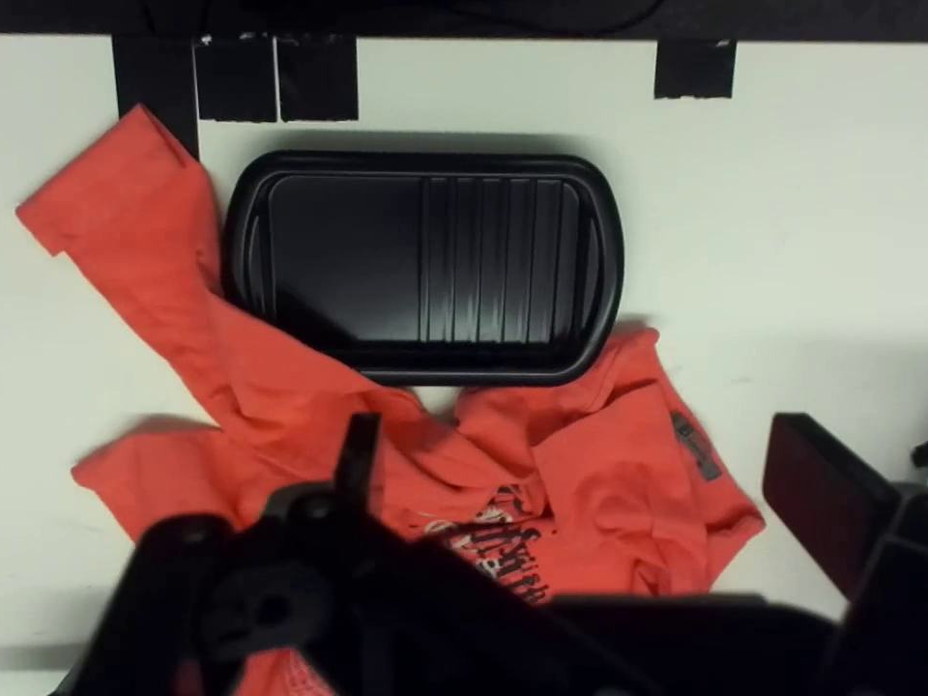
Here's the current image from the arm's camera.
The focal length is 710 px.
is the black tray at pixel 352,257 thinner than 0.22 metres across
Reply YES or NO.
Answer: YES
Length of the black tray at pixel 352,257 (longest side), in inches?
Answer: 10.1 inches
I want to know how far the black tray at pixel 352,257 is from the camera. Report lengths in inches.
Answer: 18.7 inches
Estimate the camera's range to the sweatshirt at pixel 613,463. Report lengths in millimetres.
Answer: 509 millimetres
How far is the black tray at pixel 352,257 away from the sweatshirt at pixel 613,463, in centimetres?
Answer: 23.5 centimetres
